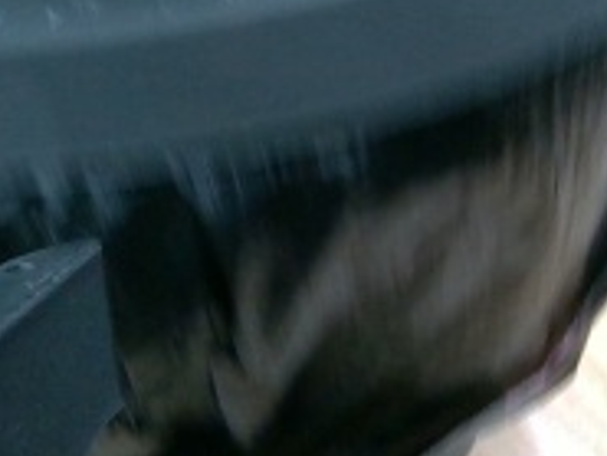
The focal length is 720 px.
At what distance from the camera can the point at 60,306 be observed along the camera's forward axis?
0.077 m

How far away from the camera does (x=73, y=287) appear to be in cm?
8.0

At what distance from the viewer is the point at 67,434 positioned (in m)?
0.080

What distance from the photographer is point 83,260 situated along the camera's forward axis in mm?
82

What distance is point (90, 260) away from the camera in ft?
0.272

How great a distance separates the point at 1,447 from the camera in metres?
0.068

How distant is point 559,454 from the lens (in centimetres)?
33.6
